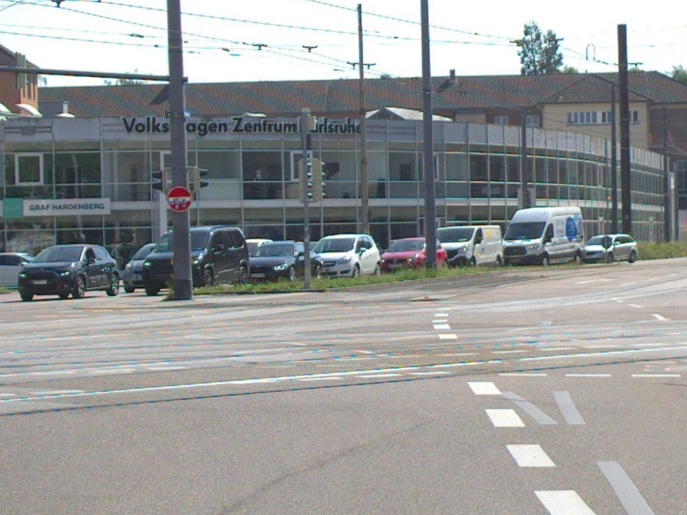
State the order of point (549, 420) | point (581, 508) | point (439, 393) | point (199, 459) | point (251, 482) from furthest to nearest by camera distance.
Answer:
1. point (439, 393)
2. point (549, 420)
3. point (199, 459)
4. point (251, 482)
5. point (581, 508)

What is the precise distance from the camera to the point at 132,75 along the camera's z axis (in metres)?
56.1

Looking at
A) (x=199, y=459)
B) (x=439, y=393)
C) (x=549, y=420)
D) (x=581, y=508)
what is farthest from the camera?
(x=439, y=393)

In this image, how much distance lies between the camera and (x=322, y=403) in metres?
20.8

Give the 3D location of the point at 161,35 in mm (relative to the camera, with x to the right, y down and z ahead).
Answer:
(-4074, -4942, 51875)

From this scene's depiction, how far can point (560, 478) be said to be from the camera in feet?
49.7

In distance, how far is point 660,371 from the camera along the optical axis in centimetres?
2449

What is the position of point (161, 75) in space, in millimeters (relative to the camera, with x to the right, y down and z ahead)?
(-4390, -4362, 55936)

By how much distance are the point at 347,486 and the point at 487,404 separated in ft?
19.6

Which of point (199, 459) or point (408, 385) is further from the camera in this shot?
point (408, 385)

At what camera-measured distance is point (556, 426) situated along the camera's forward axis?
18.8 metres

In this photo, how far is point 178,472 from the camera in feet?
50.9

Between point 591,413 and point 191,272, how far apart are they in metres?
43.1

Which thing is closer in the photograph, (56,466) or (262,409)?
(56,466)

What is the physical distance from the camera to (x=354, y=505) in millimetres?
13708

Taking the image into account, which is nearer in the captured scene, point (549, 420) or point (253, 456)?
point (253, 456)

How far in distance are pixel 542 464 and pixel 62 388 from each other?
848 centimetres

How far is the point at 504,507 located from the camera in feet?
44.6

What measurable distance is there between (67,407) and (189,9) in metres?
36.1

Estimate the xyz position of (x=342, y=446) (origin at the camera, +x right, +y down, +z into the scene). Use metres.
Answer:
(-0.01, 1.40, 17.29)

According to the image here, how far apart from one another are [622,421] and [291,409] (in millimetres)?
2941

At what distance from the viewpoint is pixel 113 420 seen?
62.6ft

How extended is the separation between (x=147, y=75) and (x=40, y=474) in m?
41.3
